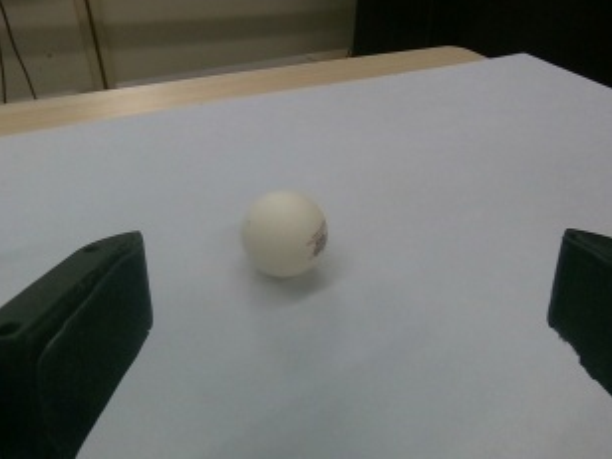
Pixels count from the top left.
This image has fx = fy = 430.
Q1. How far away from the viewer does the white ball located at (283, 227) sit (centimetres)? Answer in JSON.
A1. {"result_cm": 18.3}

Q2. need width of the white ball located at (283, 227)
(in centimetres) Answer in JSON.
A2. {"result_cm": 3.6}

